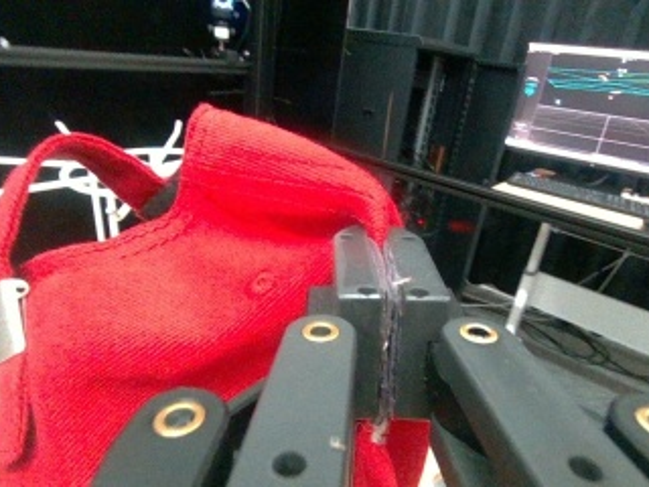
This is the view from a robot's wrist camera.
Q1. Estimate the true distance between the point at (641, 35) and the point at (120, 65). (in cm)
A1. 185.0 cm

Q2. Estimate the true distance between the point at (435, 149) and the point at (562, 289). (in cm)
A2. 90.4 cm

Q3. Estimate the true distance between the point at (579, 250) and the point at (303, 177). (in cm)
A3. 202.6 cm

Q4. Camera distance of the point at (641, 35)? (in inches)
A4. 65.5 in

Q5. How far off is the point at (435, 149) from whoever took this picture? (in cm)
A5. 218.4 cm

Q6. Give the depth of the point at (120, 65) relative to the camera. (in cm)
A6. 106.3 cm

